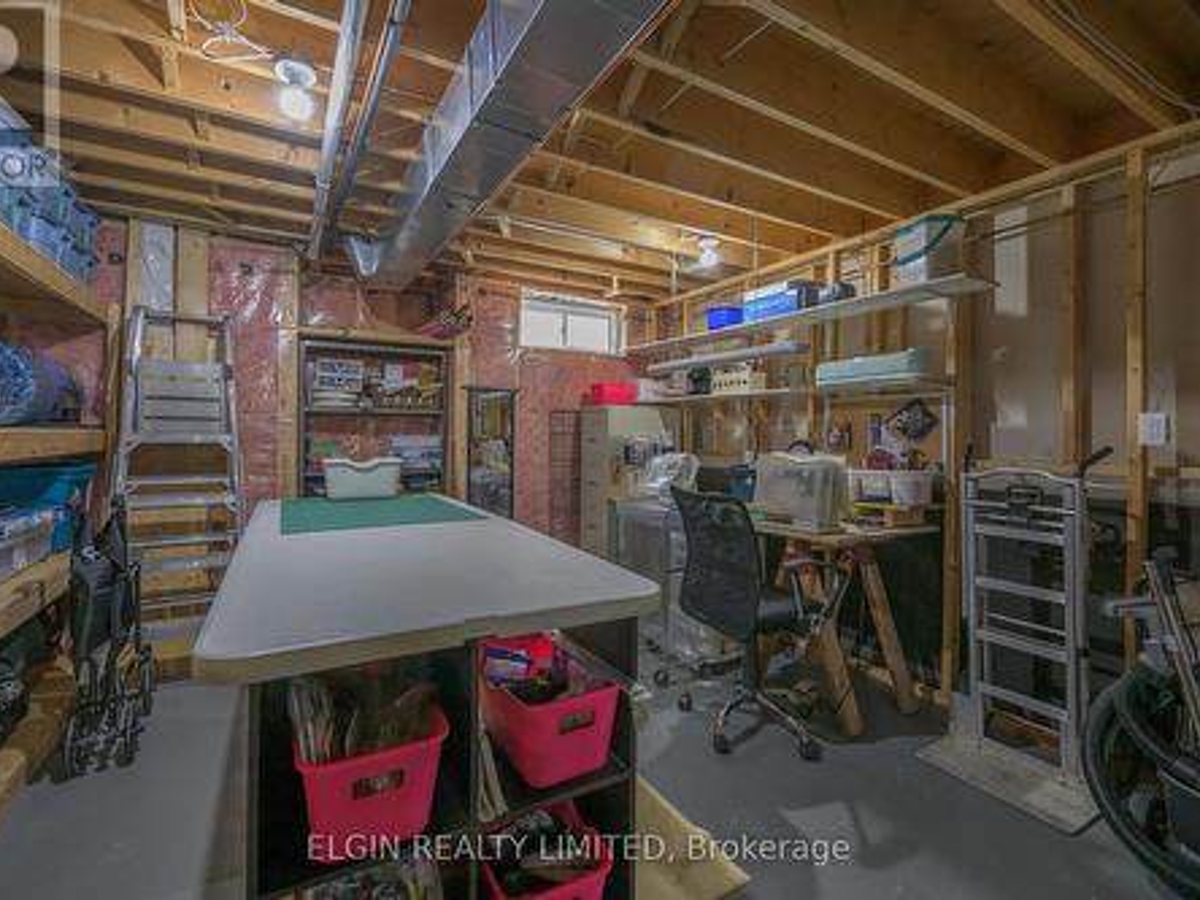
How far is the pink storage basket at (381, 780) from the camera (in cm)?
97.9
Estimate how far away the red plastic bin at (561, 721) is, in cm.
116.0
